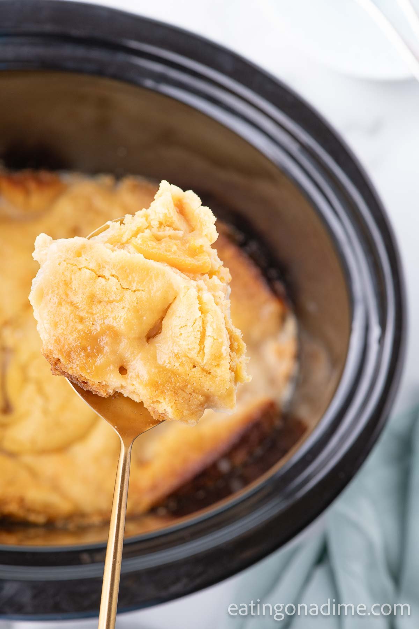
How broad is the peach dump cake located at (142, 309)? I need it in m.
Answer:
0.075 m.
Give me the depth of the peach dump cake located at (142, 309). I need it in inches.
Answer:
12.3 in.
